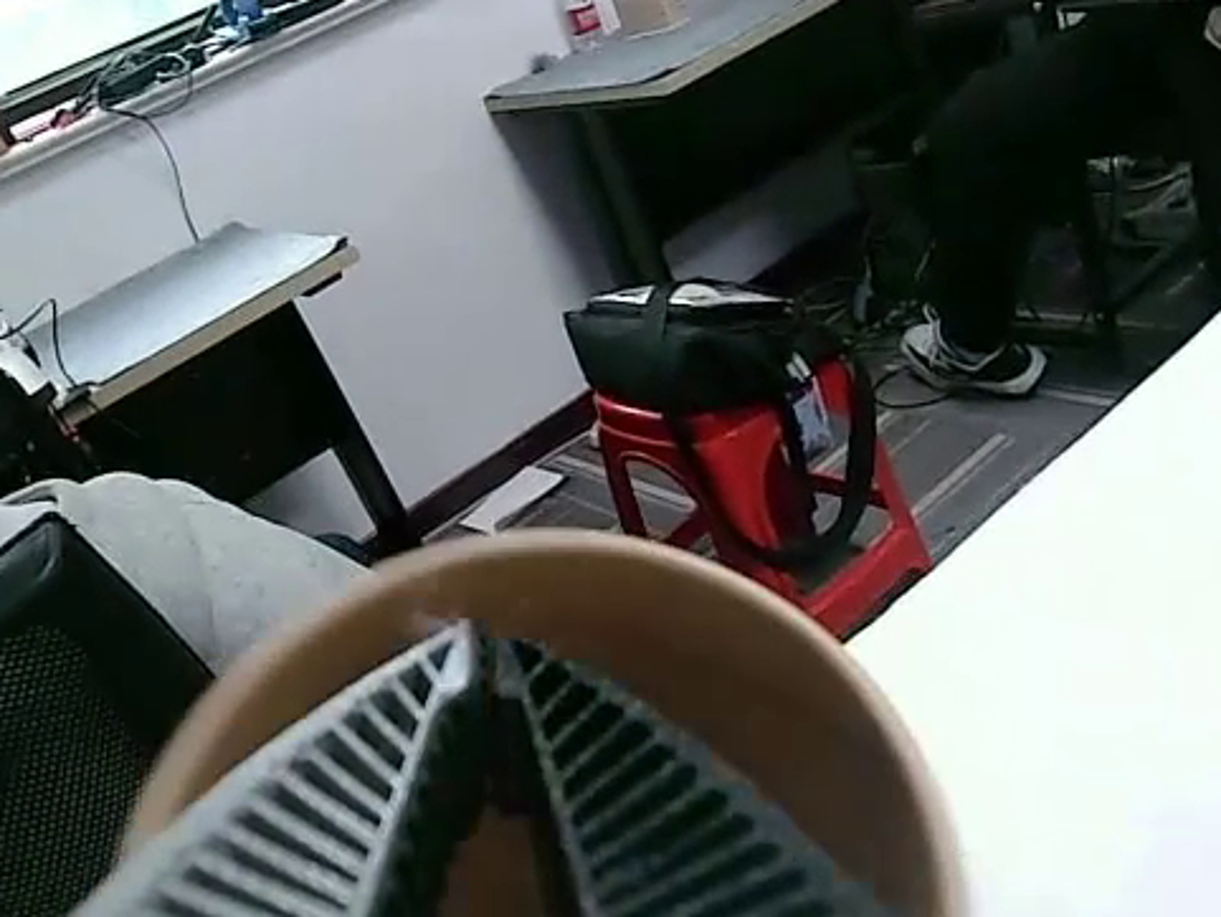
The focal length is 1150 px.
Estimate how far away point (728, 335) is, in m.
1.355
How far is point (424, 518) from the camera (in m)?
2.357
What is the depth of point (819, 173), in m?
2.526
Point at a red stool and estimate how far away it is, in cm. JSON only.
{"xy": [761, 497], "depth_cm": 142.4}
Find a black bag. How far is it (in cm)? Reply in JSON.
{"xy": [670, 348], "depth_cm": 137.0}
